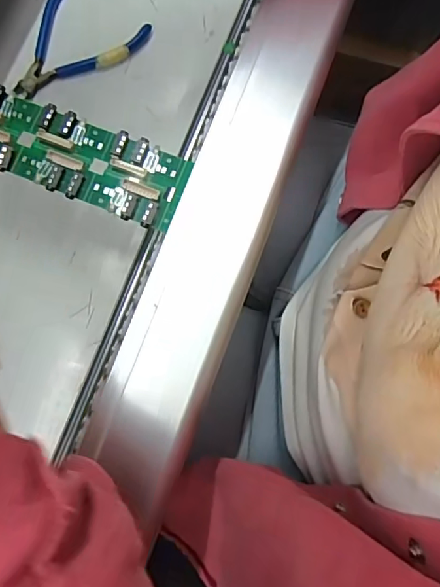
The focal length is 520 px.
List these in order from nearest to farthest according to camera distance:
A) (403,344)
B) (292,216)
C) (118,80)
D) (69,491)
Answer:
1. (69,491)
2. (403,344)
3. (118,80)
4. (292,216)

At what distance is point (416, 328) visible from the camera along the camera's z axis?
0.23 m

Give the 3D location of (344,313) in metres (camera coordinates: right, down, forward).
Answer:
(0.068, 0.010, 0.300)

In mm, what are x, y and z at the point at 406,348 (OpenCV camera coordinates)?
(75, 21, 224)

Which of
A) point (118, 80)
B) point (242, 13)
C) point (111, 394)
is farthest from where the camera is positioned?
point (118, 80)

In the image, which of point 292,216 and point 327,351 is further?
point 292,216

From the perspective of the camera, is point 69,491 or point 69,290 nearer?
point 69,491

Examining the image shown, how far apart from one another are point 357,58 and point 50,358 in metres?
0.76

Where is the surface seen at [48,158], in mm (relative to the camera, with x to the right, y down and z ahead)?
(-92, -72, 267)

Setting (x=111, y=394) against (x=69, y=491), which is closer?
(x=69, y=491)

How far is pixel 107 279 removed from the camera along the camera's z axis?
372 millimetres

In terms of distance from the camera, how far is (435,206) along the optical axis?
0.25m

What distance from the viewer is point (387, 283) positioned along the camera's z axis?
25.4 cm

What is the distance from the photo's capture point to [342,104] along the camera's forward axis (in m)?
0.91

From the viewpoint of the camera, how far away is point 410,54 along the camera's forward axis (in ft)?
2.86

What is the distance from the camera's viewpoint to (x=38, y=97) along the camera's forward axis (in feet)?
1.24

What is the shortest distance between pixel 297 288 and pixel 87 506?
26.7cm

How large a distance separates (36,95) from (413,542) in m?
0.36

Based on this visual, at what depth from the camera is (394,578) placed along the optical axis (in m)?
0.19

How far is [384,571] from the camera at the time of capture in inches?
7.82

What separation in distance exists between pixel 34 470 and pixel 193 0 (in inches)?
15.50

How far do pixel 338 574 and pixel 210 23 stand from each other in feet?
1.21

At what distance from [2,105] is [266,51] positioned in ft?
0.50
